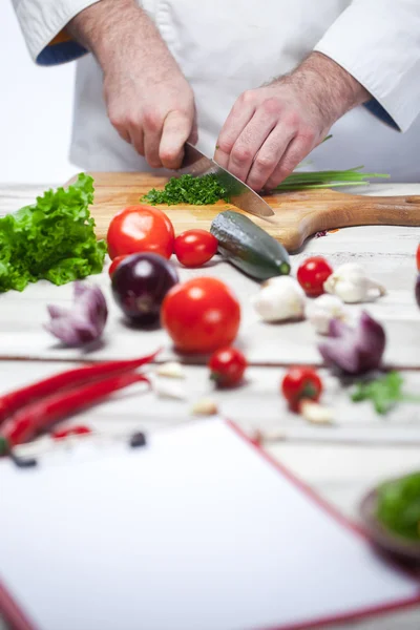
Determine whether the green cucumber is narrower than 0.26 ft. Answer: Yes
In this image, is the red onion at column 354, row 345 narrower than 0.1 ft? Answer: No
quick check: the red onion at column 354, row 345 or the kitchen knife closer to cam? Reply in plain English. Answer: I'd say the red onion.
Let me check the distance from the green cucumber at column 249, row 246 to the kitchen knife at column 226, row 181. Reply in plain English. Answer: About 0.8 ft apart.
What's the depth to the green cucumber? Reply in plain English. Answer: About 3.9 ft.
